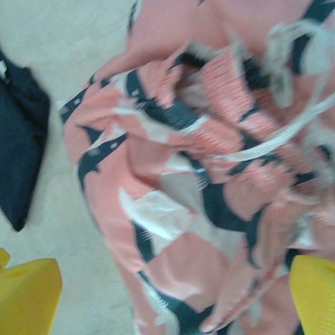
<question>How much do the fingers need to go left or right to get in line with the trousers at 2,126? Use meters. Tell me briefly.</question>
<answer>For the trousers at 2,126: 0.258 meters left.</answer>
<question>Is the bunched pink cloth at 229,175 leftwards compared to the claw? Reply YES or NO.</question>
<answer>NO</answer>
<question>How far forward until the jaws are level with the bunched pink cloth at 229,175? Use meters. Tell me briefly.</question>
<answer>Looks like 0.107 meters.</answer>
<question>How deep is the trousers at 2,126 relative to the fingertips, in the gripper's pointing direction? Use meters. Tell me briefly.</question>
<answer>Something like 0.332 meters.</answer>
